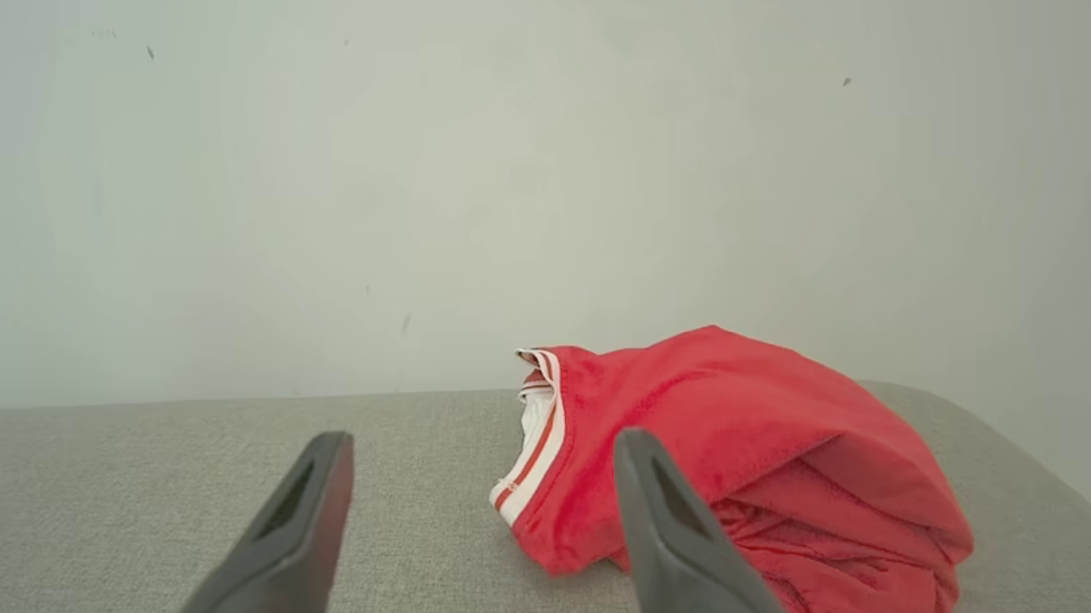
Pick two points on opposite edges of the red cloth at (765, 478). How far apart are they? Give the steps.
Actual size ≈ 18.8 cm
Opposite edges: (525, 426), (967, 523)
Size in pixels = √((967 - 525)² + (523 - 426)²) = 453 px
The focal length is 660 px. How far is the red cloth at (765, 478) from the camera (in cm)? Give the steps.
Distance = focal length × actual size / size in pixels = 660 × 18.8 / 453 = 27.4 cm
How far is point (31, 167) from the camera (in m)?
0.557
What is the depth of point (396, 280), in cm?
59.5
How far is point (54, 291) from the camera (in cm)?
60.4
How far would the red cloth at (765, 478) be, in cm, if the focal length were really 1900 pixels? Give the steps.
Distance = focal length × actual size / size in pixels = 1900 × 18.8 / 453 = 78.9 cm
